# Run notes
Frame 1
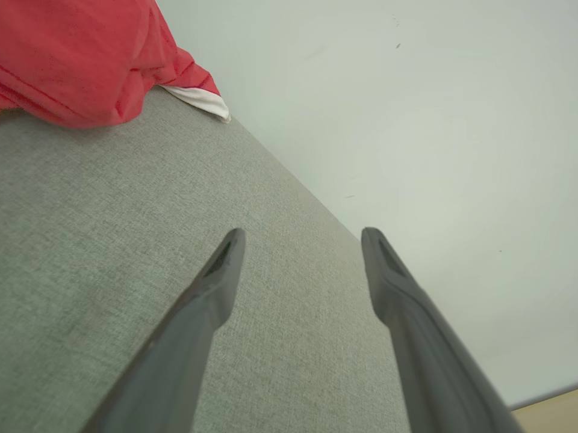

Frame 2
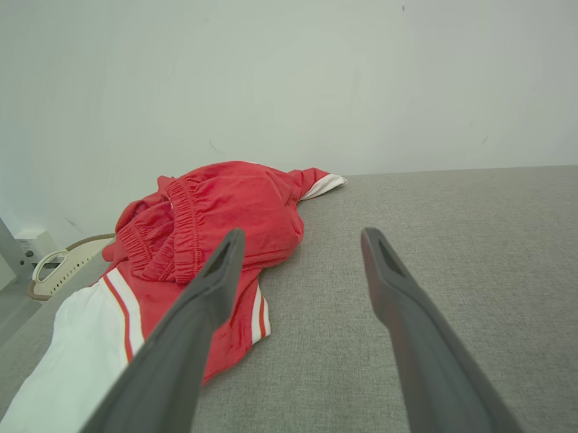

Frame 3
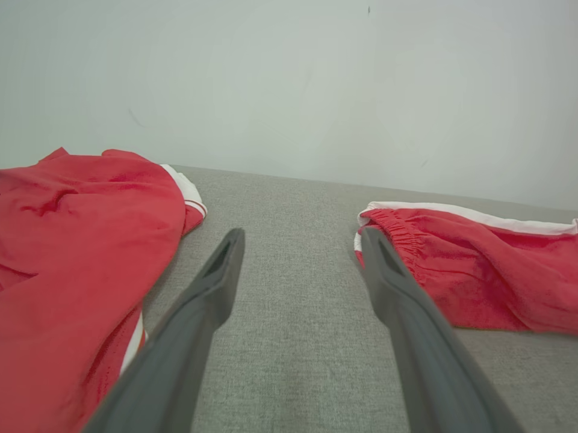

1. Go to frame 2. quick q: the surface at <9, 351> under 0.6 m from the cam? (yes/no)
yes
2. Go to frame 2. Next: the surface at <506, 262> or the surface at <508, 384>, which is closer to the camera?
the surface at <508, 384>
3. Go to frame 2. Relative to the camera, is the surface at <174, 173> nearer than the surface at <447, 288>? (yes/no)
no
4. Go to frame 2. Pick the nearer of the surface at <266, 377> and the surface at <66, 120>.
the surface at <266, 377>
